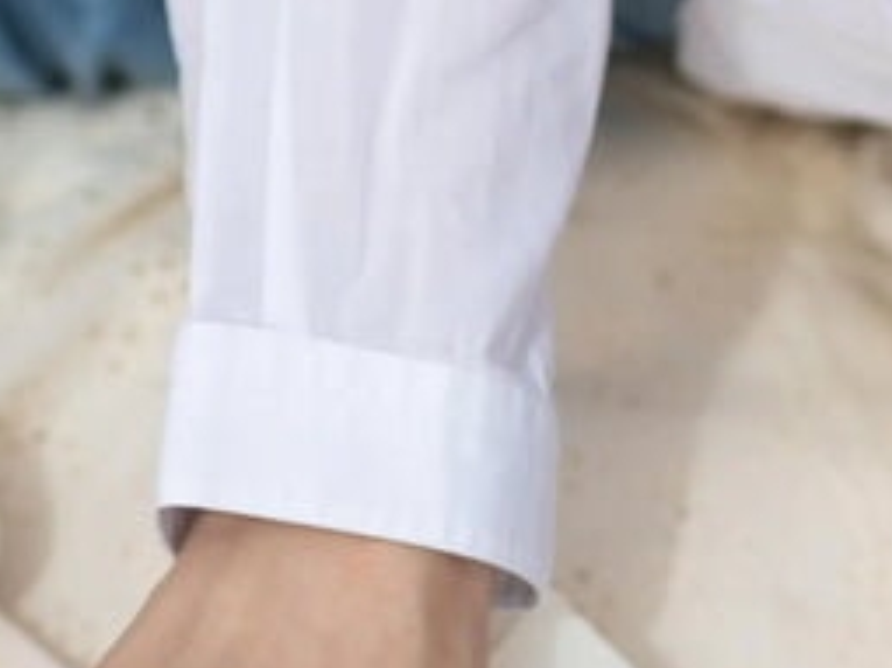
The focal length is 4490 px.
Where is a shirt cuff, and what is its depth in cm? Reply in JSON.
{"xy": [362, 445], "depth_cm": 93.9}
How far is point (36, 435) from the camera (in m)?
1.112
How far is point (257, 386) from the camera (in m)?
0.942
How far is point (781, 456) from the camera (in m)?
1.117
